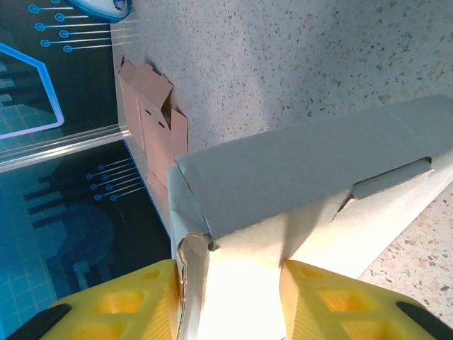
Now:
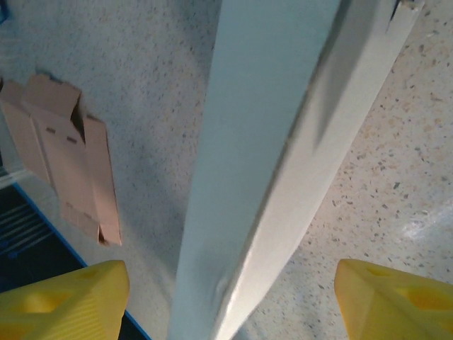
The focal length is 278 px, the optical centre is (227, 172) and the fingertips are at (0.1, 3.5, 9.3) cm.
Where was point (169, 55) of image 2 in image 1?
[243, 78]
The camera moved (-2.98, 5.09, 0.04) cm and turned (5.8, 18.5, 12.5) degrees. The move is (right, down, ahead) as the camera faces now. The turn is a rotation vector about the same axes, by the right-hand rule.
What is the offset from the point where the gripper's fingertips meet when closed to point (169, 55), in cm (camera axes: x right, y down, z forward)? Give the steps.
Match in image 1: (243, 78)
Lens distortion: small
With the camera's turn undone = (243, 78) rotated by (-5.8, -18.5, -12.5) degrees = (135, 114)
Parallax in y = 114 - 55 = 59 px
Pixels from centre = 114 - 172 = -58 px
Depth = (focal length * move down - pixels from centre * move ahead) / parallax = (278 * 5.09 - (-58) * 0.04) / 59 = (1415.02 - (-2.32)) / 59 = 1417.34 / 59 = 24.0 cm
Right of the camera = (x - centre x) * depth / focal length = (169 - 227) * 24.0 / 278 = -5.0 cm
Down from the camera = (y - centre y) * depth / focal length = (55 - 172) * 24.0 / 278 = -10.1 cm
From the fingertips = (right, down, depth) - fingertips = (-5.0, -10.1, 24.0) - (0.1, 3.5, 9.3) = (-5.1, -13.6, 14.7) cm
Would closing now pinch that exact spot? no
